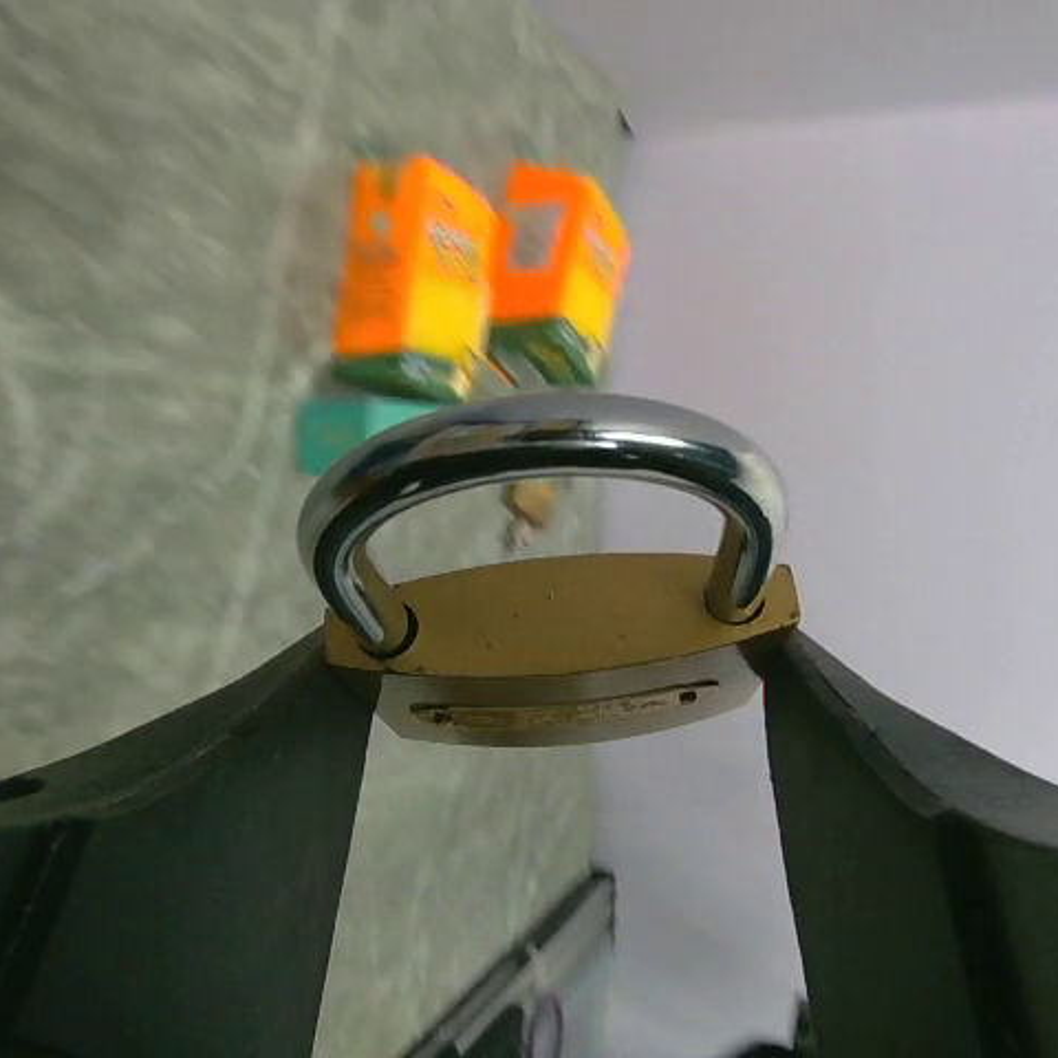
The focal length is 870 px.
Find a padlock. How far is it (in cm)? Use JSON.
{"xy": [576, 649], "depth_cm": 12.4}
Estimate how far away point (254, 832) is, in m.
0.09
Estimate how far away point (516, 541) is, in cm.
64.6
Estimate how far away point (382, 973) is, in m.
0.54
